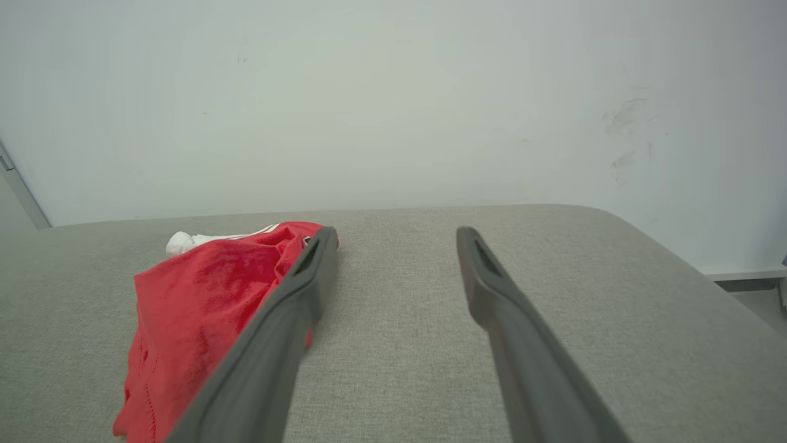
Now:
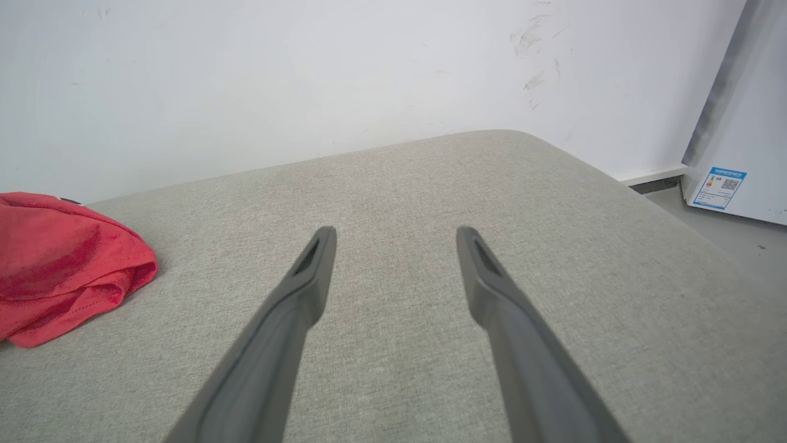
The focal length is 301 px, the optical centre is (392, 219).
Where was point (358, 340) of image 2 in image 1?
[448, 416]
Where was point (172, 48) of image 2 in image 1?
[292, 95]
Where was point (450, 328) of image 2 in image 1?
hidden
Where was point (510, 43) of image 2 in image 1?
[602, 122]
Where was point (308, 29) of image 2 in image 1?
[410, 93]
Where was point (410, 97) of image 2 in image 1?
[493, 161]
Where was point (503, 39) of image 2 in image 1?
[596, 117]
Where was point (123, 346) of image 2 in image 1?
hidden
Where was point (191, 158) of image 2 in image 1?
[284, 188]
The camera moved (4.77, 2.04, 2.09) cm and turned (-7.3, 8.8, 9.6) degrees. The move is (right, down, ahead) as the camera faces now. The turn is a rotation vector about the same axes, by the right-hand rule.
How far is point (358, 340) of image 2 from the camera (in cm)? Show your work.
In image 1: (448, 416)
Lens distortion: small
With the camera's turn undone = (448, 416) rotated by (7.3, -8.8, -9.6) degrees = (425, 355)
Disparity in x = 425 - 358 = 67 px
Pixels from centre = 425 - 392 = 33 px
Depth = (focal length * move right - pixels from centre * move ahead) / disparity = (301 * 4.77 - 33 * 2.09) / 67 = (1435.77 - 68.97) / 67 = 1366.8 / 67 = 20.4 cm
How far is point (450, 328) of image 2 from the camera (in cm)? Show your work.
In image 1: hidden, so can't triangulate
Estimated depth ≈ 20.3 cm
